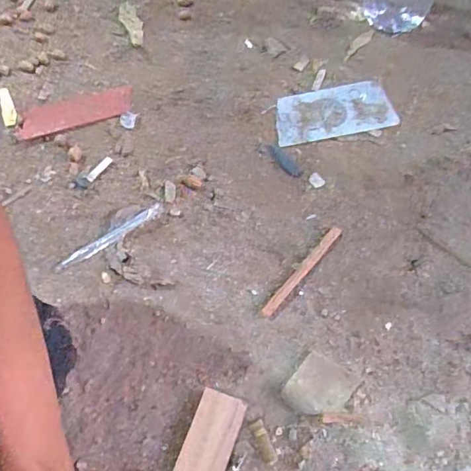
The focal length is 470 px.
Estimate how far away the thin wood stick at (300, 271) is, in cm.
43.9
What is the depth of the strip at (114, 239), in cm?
45.5
